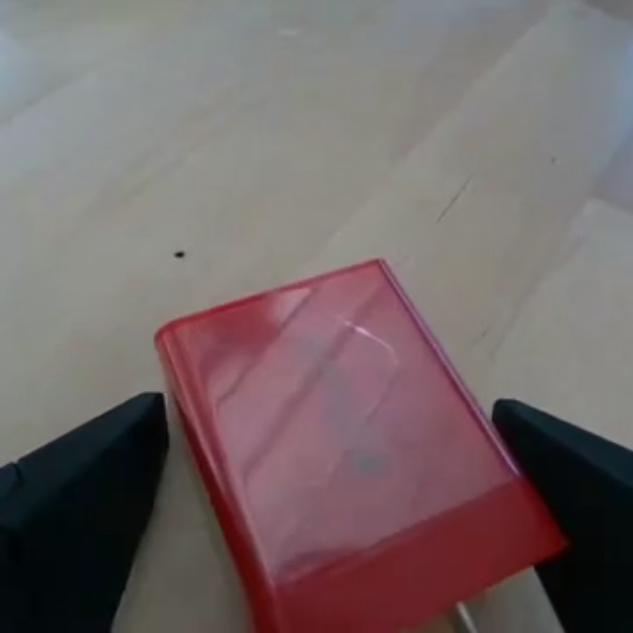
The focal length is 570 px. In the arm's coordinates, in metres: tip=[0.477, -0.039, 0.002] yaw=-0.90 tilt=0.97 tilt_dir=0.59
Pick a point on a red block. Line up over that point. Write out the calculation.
Red block: at (346, 438)
Where the gripper would land: (324, 421)
Error right in the image: about -0.001 m
Error up in the image: about -0.013 m
Image right, in the arm's axes = (cos(yaw), sin(yaw)) = (cos(-0.90), sin(-0.90)) = (0.622, -0.783)
Image up, in the arm's axes = (-sin(yaw), cos(yaw)) = (0.783, 0.622)
Move = error right * image right + error up * image up = -0.001 * (0.622, -0.783) + (-0.013) * (0.783, 0.622) = (-0.011, -0.007) m
Goal = tip + move = (0.477, -0.039) + (-0.011, -0.007) = (0.466, -0.046) m
Length of the move = sqrt((-0.011)^2 + (-0.007)^2) = 0.013 m
Already lined up (within 0.02 m)? 0.013 < 0.02, so yes
